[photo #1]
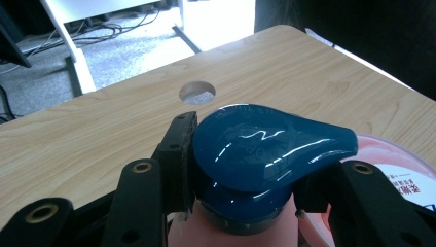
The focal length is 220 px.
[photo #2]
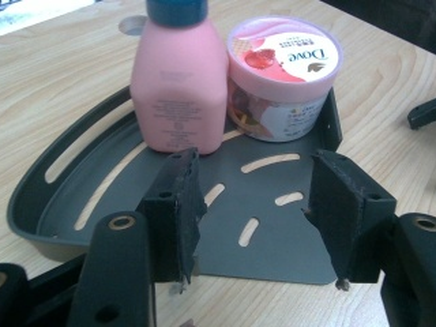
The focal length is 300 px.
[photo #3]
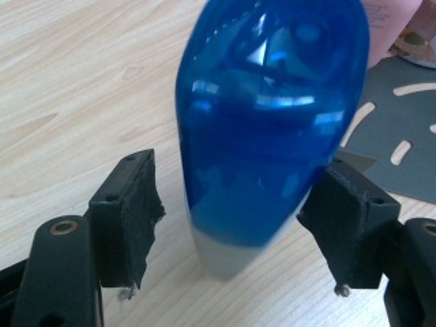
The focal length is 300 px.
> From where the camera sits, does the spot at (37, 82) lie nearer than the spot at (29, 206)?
No
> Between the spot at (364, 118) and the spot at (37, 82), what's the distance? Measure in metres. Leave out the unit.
0.279
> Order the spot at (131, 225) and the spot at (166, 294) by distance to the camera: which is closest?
spot at (131, 225)
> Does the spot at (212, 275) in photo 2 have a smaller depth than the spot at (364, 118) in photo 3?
Yes
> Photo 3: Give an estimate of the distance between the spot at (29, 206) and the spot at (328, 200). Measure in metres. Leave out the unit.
0.207
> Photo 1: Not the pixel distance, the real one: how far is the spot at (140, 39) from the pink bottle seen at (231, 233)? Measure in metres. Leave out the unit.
1.722
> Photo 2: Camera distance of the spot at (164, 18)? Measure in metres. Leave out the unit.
0.176
